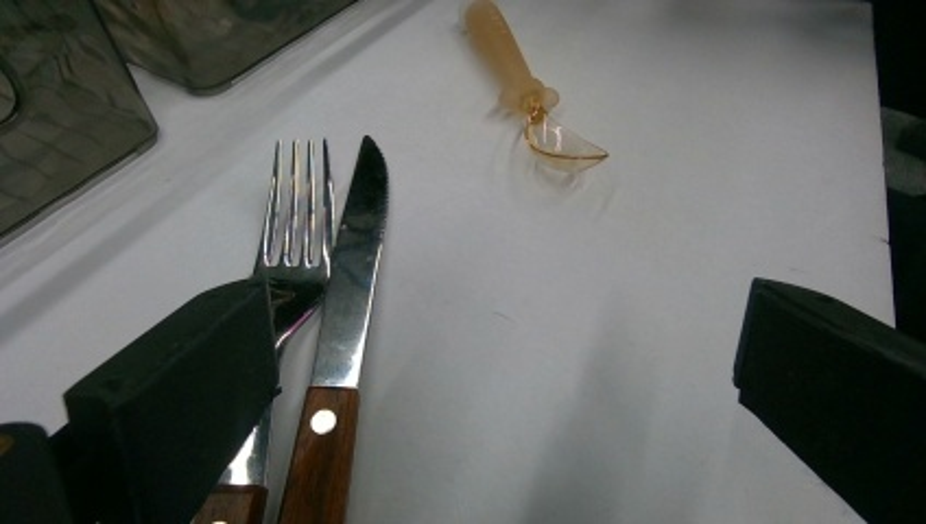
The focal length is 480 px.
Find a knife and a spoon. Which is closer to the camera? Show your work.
Knife: pixel (328, 424), depth: about 11.3 cm
Spoon: pixel (531, 105), depth: about 19.9 cm
Compare the depths: 11.3 < 19.9
Closer to the camera: knife
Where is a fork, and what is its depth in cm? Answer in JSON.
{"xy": [298, 239], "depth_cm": 15.4}
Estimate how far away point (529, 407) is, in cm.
12.9
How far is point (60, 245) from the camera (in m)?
0.148
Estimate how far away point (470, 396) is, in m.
0.130
